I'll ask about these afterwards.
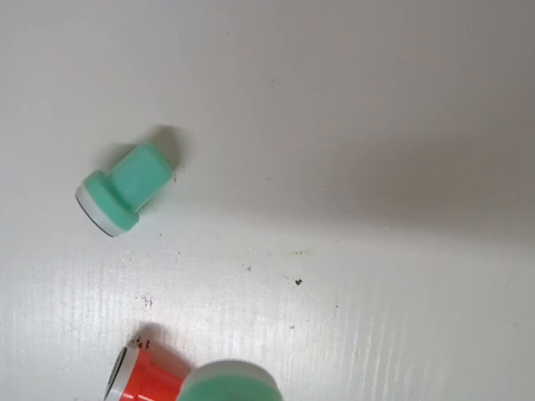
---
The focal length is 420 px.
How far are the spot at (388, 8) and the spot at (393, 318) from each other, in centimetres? 11.9 cm
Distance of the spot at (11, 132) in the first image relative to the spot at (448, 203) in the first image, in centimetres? 19.1 cm
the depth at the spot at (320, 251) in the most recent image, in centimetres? 18.6 cm
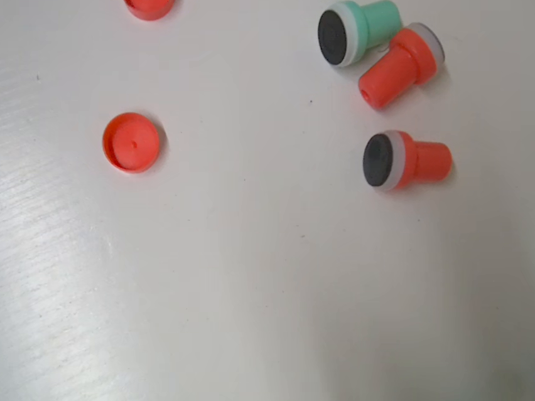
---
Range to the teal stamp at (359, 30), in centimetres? 20.5 cm
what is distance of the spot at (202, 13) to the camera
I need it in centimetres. 21.6 cm
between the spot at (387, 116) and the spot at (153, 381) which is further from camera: the spot at (387, 116)
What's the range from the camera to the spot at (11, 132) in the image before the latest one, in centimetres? 18.2 cm
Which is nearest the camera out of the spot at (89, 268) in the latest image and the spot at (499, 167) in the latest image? the spot at (89, 268) in the latest image
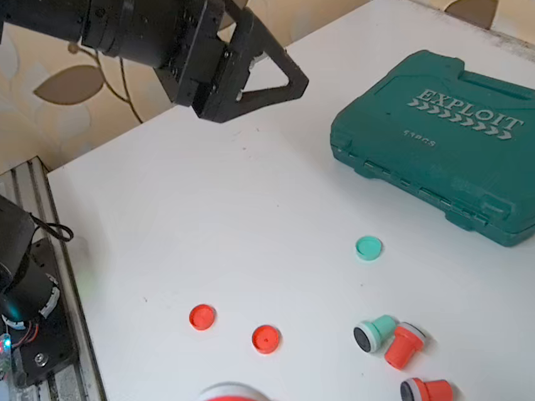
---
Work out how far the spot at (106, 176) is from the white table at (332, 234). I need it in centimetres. 36.7 cm
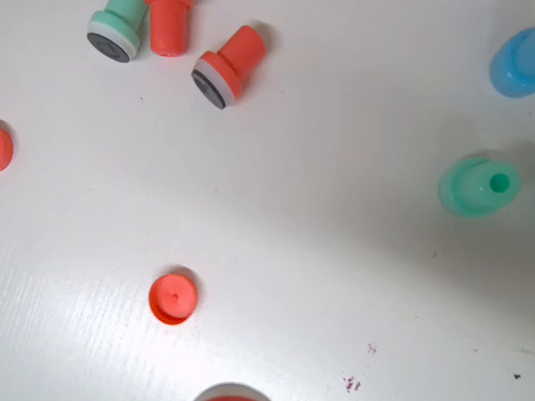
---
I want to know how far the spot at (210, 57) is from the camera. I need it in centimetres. 21.6 cm
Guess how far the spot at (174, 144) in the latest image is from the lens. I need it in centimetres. 23.5 cm
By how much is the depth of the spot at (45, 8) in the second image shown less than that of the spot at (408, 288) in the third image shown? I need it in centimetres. 22.3 cm
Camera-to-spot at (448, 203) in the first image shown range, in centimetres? 18.3 cm
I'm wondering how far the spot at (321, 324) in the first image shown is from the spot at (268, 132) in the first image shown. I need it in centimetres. 8.3 cm
